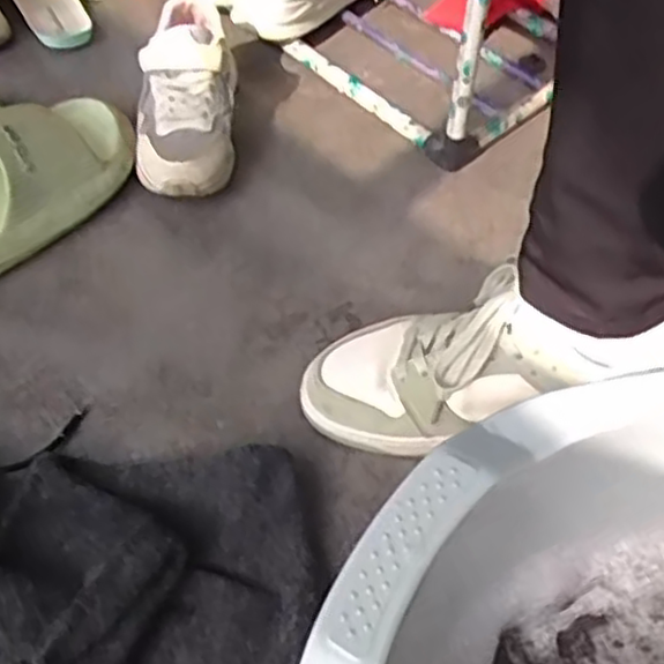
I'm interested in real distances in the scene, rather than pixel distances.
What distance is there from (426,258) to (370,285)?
5.2 cm

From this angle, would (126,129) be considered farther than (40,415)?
Yes

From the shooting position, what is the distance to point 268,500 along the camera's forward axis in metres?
0.485

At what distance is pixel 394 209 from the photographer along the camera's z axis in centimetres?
67.3

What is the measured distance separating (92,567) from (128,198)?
1.067 ft

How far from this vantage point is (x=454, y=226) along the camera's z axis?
2.153 ft

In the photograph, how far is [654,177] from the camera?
1.174 ft

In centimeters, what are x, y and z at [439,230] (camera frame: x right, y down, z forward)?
(8.4, -8.0, 65.4)

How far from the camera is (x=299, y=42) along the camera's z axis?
2.530 feet

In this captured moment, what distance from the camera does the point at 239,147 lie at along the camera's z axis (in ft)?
2.346

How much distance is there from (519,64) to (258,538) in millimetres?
513

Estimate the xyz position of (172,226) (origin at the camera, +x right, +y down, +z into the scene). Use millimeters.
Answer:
(-128, -84, 658)

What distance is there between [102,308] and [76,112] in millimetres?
184

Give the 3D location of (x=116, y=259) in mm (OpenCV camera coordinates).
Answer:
(-168, -57, 639)

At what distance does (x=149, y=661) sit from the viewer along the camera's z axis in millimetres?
443

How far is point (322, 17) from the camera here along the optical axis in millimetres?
786

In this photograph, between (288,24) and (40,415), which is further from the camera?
(288,24)

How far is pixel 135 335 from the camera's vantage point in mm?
593

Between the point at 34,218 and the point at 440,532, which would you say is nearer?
the point at 440,532

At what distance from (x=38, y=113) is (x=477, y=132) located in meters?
0.356

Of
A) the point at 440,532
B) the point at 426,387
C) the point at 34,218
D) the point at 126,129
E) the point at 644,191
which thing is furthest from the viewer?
the point at 126,129

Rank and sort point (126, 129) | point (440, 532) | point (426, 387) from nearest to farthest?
point (440, 532)
point (426, 387)
point (126, 129)

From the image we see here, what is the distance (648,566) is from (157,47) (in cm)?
52.2
